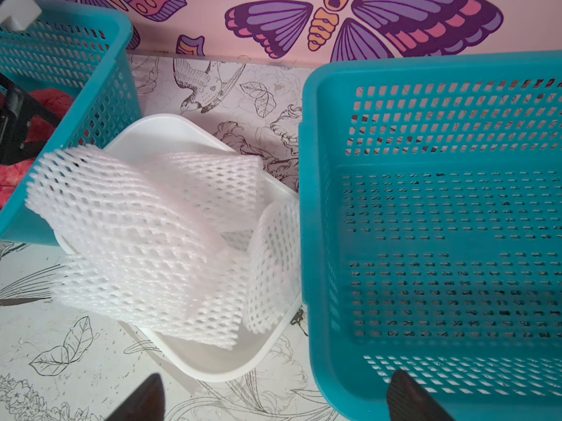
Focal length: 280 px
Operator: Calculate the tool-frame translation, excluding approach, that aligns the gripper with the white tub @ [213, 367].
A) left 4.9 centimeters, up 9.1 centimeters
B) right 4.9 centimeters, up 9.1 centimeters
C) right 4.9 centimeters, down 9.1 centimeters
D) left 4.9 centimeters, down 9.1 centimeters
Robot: D
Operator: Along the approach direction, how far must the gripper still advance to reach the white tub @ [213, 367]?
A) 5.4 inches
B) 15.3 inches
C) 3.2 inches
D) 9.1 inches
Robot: C
